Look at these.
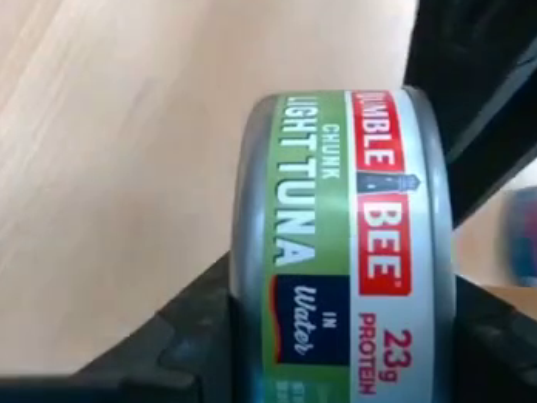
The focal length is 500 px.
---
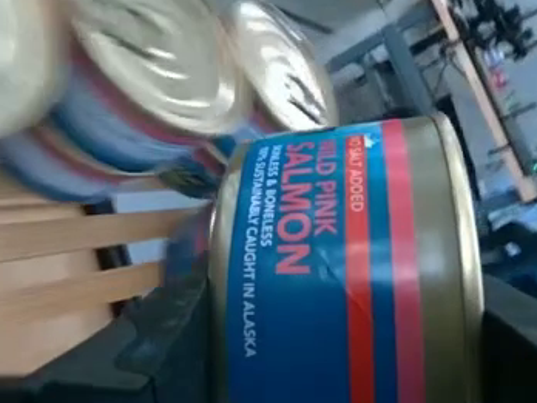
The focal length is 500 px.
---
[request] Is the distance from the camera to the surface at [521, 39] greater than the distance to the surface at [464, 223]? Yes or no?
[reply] yes
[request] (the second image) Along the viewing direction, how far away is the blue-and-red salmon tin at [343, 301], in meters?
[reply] 0.080 m
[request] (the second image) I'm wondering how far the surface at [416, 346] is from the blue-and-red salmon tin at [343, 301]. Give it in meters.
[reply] 0.013 m
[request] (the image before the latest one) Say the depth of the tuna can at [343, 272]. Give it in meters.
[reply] 0.077 m
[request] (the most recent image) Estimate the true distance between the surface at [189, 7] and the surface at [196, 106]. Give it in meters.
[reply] 0.054 m
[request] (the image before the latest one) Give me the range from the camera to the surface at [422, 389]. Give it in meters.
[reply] 0.076 m
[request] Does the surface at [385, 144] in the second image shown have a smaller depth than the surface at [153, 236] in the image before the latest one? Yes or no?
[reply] yes
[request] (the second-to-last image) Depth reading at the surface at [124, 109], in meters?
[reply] 0.168 m
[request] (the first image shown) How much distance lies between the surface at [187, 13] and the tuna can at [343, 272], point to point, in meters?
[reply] 0.146 m
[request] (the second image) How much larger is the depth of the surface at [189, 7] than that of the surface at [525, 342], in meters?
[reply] 0.150 m
